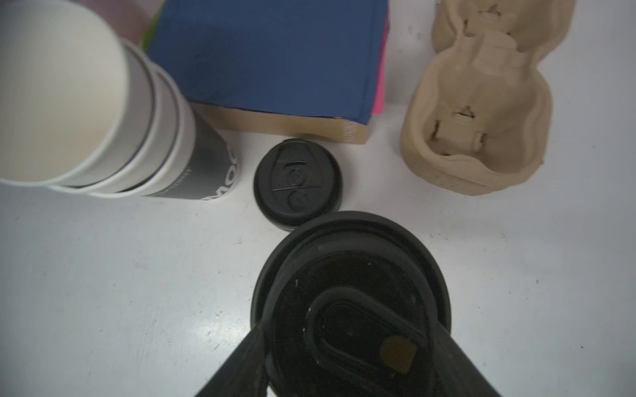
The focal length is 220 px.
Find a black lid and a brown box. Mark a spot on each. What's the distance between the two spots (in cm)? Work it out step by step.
Black lid: at (296, 178), depth ≈ 20.8 cm
Brown box: at (328, 128), depth ≈ 22.1 cm
Offset in the image plane ≈ 5.6 cm
Depth offset = 22.1 - 20.8 = 1.3 cm
Distance = √(offset in the image plane² + depth offset²) = √(5.6² + 1.3²) = 5.7 cm
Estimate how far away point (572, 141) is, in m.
0.264
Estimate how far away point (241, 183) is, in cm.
25.0
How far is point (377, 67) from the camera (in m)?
0.205
